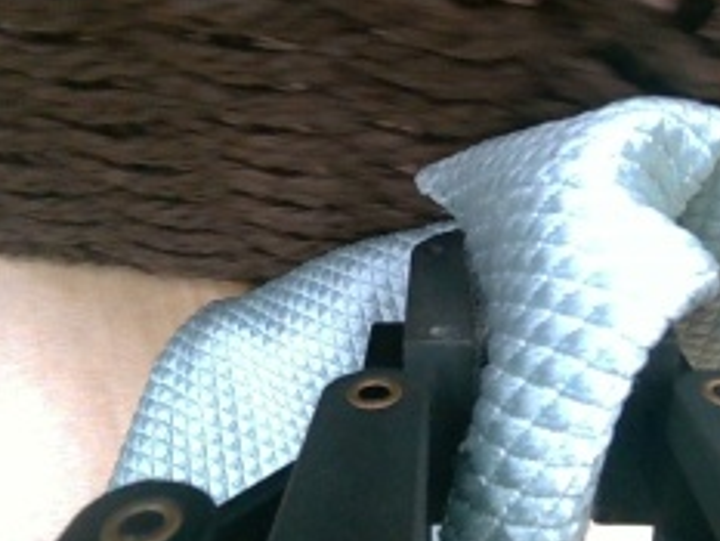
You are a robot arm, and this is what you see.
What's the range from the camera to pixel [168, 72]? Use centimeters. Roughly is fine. The depth is 10cm.
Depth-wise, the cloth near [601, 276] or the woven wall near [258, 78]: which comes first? The cloth, I think.
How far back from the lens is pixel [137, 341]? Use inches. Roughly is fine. It's 7in away.
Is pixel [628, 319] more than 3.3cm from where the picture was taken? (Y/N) Y
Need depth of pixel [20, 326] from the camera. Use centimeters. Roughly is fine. The depth is 17cm.
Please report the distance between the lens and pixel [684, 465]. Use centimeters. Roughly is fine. Maybe 6cm.
